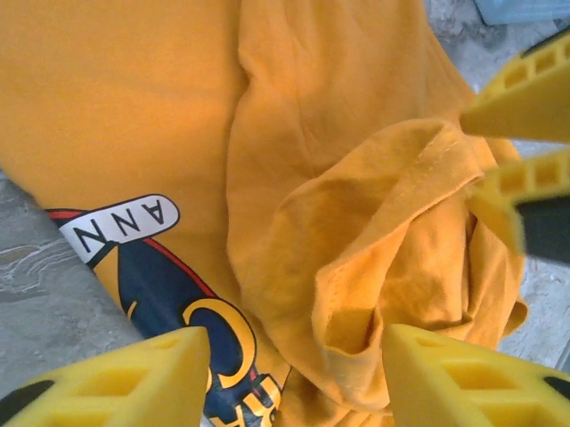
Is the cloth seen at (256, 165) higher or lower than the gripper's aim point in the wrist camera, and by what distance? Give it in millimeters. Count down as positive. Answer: -13
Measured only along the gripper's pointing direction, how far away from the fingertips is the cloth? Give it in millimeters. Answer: 115
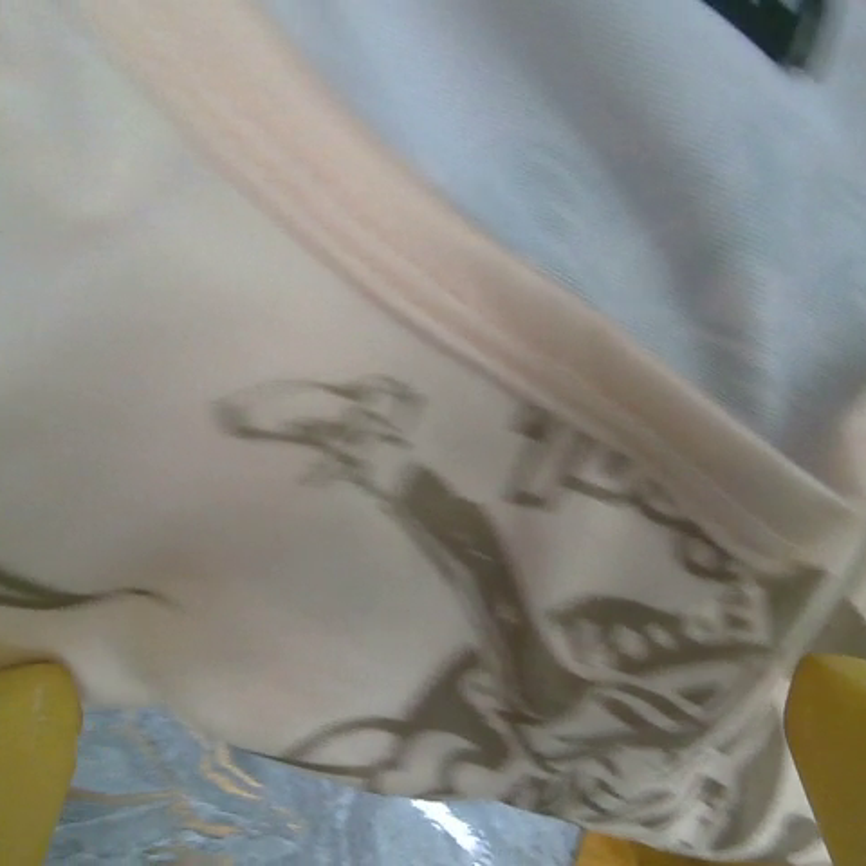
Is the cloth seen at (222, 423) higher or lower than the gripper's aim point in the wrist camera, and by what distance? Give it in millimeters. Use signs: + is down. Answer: -38
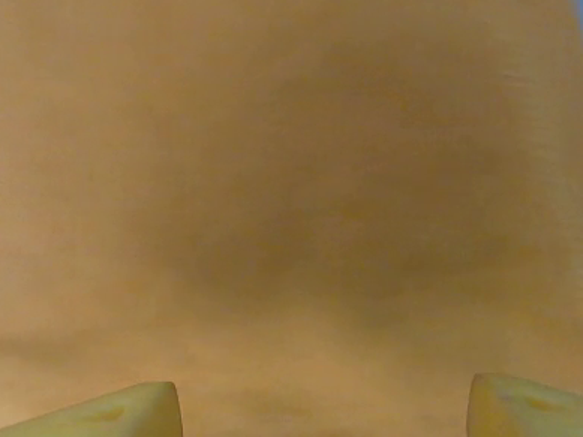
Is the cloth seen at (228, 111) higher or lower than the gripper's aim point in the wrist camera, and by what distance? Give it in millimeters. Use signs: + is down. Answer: -32
